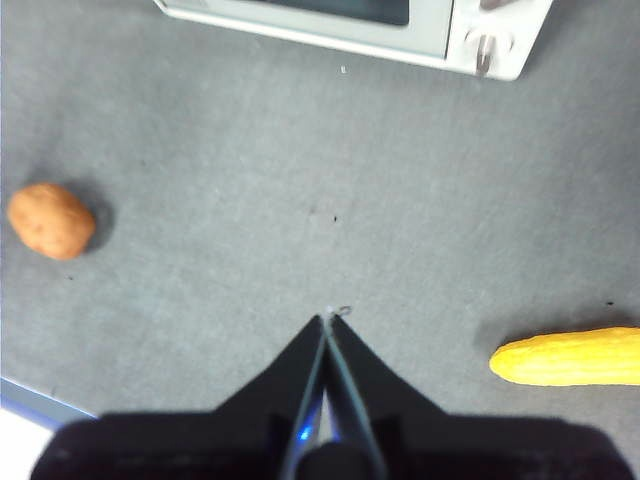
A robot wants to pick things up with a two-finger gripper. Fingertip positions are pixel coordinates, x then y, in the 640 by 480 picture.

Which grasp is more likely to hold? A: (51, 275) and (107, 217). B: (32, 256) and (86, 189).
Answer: B

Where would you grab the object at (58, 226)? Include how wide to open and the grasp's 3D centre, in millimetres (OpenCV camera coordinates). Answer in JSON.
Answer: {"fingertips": [[31, 252], [87, 194]], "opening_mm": 80, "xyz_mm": [-268, -15, 452]}

